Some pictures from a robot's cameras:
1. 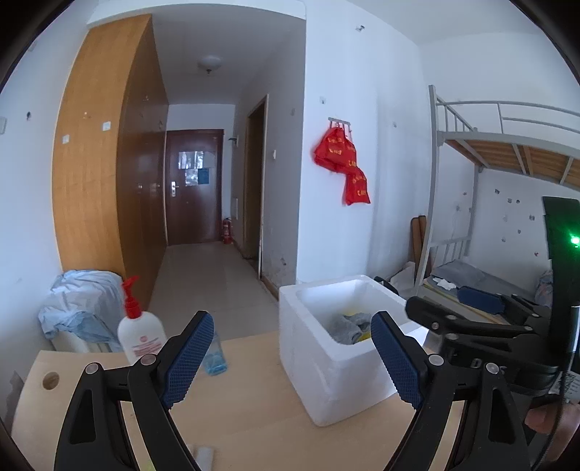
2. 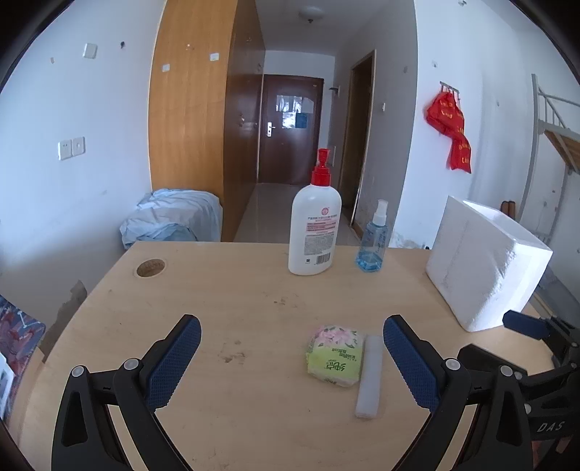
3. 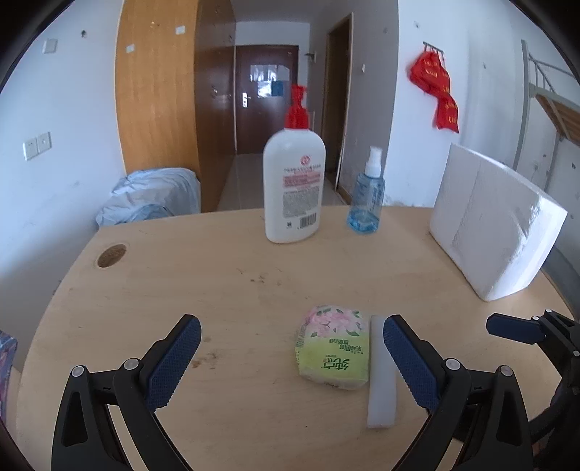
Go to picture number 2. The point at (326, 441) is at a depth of 0.145 m.
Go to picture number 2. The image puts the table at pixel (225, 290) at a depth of 0.321 m.
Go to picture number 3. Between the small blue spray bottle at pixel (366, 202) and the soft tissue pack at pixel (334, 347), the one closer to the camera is the soft tissue pack.
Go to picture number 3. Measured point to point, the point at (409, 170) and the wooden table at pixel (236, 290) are 1.645 m apart.
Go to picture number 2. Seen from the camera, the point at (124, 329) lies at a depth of 0.225 m.
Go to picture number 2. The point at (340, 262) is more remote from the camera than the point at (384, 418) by 0.245 m.
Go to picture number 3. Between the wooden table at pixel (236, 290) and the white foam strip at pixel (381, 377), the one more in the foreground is the white foam strip.
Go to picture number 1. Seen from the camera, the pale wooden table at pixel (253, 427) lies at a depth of 0.251 m.
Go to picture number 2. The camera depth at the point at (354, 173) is 2.575 m.
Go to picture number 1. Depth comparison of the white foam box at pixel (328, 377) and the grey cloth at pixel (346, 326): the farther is the grey cloth.
